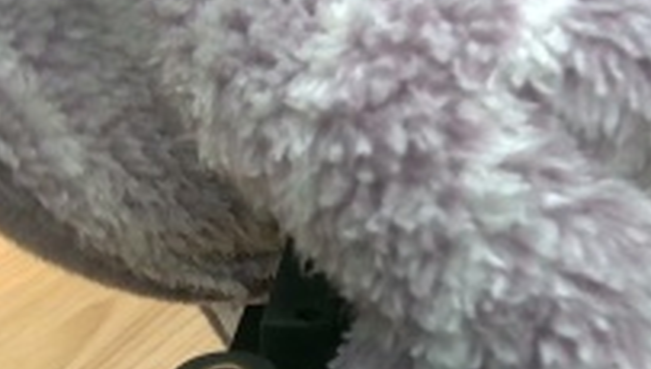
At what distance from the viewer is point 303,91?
0.205 feet

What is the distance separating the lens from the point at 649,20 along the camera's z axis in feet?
0.210

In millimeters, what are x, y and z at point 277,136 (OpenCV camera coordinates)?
(-4, -4, 63)

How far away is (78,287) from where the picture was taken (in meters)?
0.220

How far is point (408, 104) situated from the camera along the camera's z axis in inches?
2.39

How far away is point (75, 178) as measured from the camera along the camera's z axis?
78mm

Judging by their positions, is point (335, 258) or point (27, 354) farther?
point (27, 354)

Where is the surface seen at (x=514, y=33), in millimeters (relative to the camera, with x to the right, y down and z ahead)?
(17, -14, 63)

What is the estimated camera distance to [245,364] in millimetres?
77

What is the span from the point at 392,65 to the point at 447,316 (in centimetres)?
2.2

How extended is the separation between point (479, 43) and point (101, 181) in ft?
0.144

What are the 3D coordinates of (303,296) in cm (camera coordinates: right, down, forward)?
(-0.2, 1.3, 7.8)

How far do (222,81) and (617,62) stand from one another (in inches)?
1.43

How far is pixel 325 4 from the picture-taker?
6.6cm

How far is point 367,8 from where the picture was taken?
2.57 inches

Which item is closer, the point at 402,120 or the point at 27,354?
the point at 402,120

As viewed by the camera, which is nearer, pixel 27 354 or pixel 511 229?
pixel 511 229

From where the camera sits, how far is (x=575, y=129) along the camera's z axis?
0.064 metres
